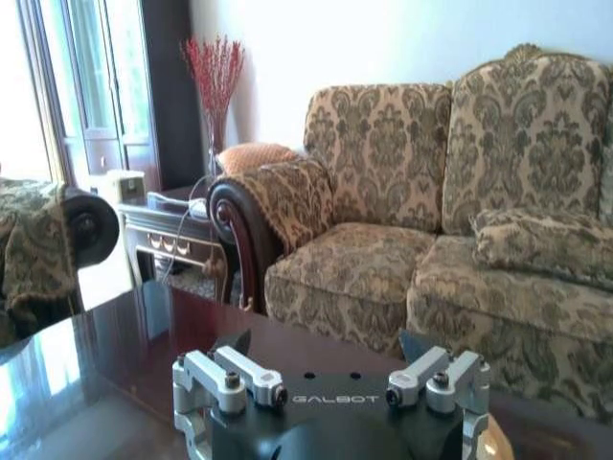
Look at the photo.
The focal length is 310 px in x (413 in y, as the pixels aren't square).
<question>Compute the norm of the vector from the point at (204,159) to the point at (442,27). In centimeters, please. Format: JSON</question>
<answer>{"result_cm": 188}</answer>
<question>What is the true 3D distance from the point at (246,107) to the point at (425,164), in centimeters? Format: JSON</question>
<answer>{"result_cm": 139}</answer>
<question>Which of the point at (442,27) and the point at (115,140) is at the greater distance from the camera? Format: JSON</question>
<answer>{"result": "point at (115,140)"}</answer>
